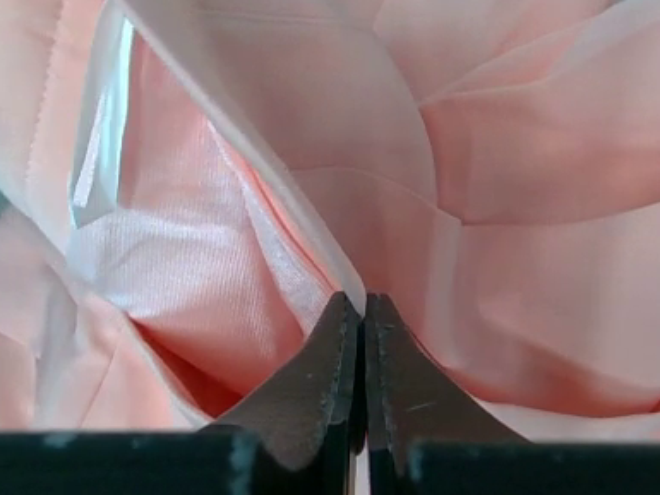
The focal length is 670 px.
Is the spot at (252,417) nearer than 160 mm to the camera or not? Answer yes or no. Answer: Yes
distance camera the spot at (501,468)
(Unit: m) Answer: 0.035
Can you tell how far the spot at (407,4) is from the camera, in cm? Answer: 28.3
